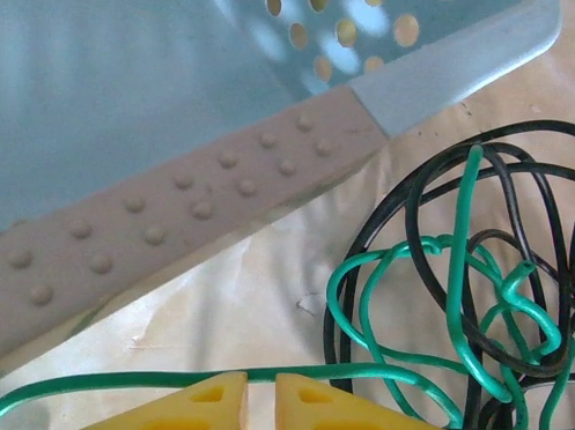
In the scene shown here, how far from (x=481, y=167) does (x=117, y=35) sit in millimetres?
145

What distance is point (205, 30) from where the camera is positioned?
6.67 inches

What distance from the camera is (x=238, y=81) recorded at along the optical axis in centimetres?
16.8

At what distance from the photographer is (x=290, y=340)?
0.137 meters

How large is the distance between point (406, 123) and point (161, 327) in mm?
90

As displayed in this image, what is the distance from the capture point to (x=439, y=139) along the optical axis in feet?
0.630

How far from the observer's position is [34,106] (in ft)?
0.446

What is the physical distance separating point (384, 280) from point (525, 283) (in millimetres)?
60

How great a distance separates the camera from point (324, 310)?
144mm

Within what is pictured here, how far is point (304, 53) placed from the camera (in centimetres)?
15.7

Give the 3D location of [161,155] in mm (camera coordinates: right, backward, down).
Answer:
(-41, -146, -19)

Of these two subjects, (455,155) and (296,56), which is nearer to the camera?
(455,155)

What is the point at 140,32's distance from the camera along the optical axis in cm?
16.0

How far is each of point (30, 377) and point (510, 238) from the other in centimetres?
16.5

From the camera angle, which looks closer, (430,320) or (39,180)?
(39,180)

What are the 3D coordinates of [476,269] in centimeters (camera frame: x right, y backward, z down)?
(6.9, -17.1, 2.0)

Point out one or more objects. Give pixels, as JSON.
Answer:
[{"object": "green strand", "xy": [462, 250]}]

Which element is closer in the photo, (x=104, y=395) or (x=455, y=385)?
(x=104, y=395)
